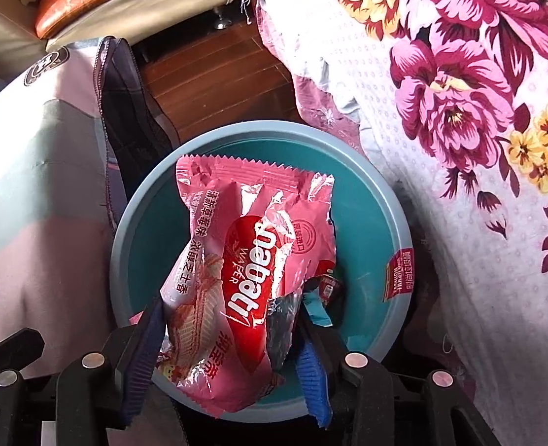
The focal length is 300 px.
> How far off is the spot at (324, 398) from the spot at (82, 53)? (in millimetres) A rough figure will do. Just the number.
462
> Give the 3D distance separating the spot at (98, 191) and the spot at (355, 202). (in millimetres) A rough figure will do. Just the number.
238
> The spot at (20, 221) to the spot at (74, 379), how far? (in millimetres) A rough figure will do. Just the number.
215
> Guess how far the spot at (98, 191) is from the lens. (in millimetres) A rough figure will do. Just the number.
253
